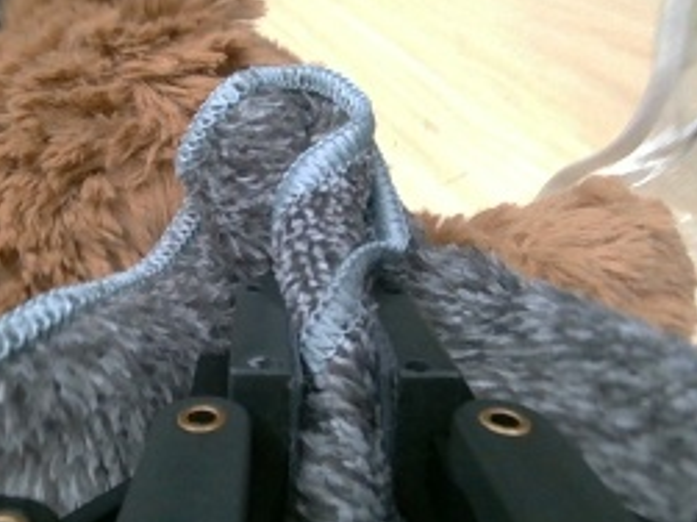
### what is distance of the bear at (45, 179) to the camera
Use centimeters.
14.0cm.

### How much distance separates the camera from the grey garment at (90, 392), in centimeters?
9.1cm.

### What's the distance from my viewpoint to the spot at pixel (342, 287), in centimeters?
9.6cm.

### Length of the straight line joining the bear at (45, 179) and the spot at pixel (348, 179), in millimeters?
77mm.

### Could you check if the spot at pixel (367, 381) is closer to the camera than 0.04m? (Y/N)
N.

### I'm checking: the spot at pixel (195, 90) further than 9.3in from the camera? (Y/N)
N.

